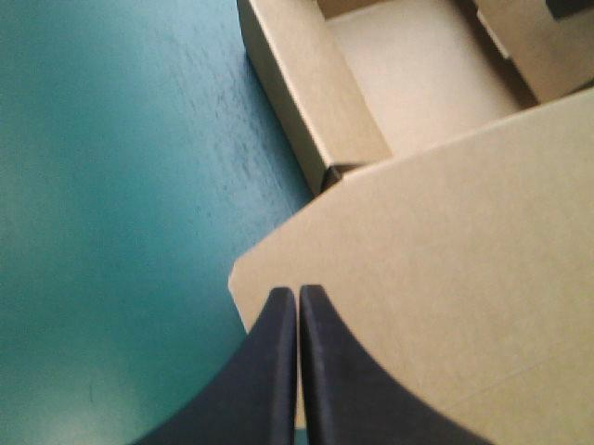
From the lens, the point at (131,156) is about 16.5 in away.
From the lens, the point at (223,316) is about 14.8 in away.
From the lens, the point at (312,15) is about 16.0 in away.
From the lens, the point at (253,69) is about 17.8 in away.
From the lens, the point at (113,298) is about 14.9 in away.
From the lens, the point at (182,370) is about 14.3 in away.
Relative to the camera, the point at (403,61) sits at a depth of 18.1 in.
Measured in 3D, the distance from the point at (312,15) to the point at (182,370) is 12.5 in.
